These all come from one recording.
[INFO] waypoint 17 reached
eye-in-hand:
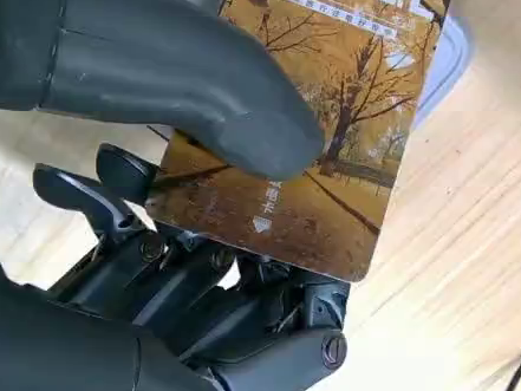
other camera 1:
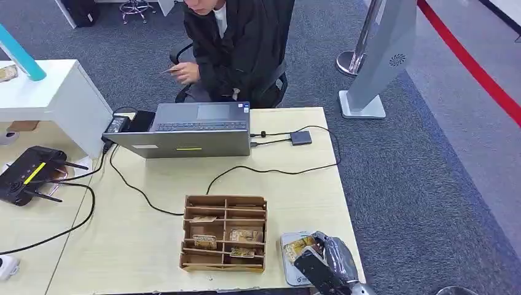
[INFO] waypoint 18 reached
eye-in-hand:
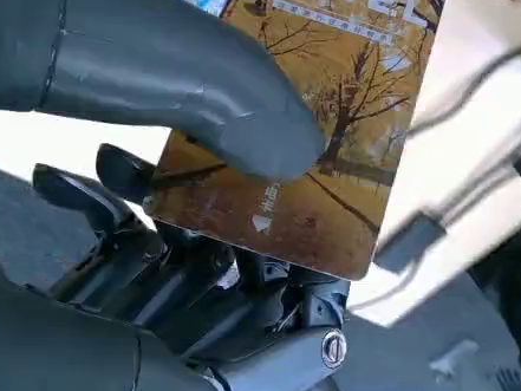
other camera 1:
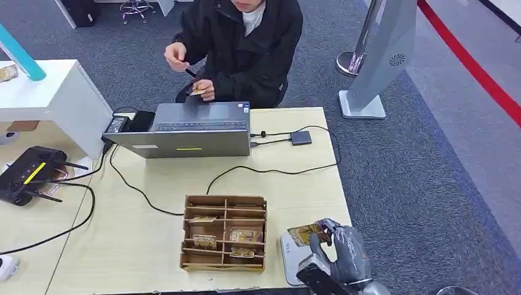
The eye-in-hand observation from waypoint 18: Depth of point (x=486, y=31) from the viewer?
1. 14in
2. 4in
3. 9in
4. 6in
1
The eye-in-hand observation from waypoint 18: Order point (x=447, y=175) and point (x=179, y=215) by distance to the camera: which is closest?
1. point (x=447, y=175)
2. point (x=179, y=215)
2
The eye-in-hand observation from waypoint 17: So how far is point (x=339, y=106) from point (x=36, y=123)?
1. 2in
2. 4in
2
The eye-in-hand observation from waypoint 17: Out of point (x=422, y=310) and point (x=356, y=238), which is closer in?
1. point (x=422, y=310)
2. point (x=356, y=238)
2
